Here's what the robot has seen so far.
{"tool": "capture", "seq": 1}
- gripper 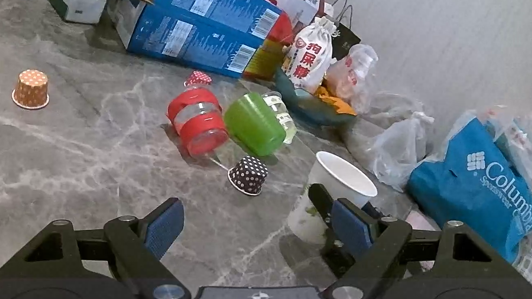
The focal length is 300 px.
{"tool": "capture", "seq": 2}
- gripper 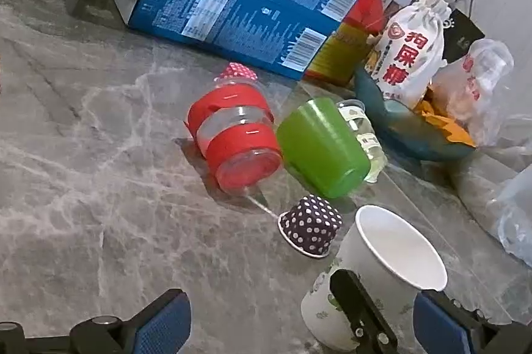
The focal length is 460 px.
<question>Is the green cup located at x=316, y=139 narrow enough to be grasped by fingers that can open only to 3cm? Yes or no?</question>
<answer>no</answer>
